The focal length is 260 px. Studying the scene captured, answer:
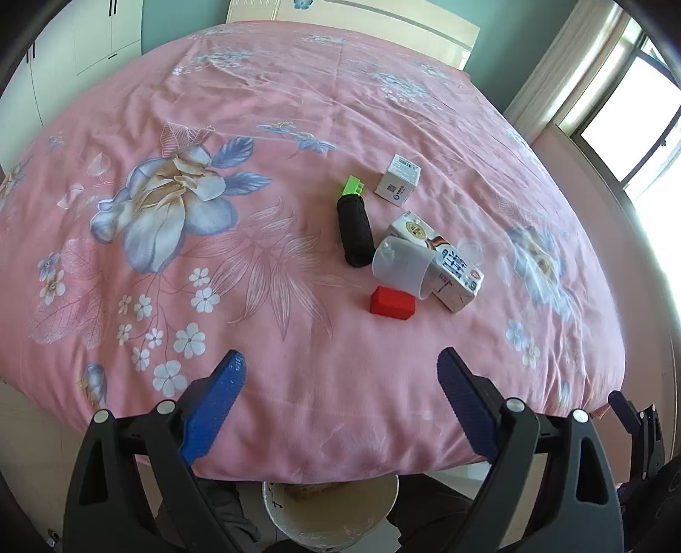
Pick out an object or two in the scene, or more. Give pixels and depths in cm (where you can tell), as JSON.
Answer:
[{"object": "bed", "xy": [298, 417], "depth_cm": 18.8}, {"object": "pink floral bedspread", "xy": [213, 277], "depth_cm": 21.7}, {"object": "curtained window", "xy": [613, 110]}]

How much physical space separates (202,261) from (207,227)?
41mm

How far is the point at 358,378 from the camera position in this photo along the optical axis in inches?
8.29

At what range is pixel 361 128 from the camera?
16.43 inches

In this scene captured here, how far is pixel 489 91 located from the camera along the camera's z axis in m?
1.478

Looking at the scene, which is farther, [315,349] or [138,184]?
[138,184]

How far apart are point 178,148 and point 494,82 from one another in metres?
2.353

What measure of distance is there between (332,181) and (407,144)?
8.89 inches

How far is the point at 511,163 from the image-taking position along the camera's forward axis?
583mm

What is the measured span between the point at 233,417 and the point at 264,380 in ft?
0.140

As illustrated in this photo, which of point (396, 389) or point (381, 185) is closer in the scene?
point (396, 389)

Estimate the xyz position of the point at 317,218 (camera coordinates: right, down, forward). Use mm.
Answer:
(-30, -73, 290)

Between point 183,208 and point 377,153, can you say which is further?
point 377,153

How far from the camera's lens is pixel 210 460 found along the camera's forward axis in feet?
0.548

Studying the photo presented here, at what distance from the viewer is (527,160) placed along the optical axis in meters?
0.680

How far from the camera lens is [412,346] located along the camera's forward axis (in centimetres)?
24.0

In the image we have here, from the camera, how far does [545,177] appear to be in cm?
67.8

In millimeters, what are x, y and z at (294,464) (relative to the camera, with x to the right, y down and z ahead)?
(-43, 160, 186)
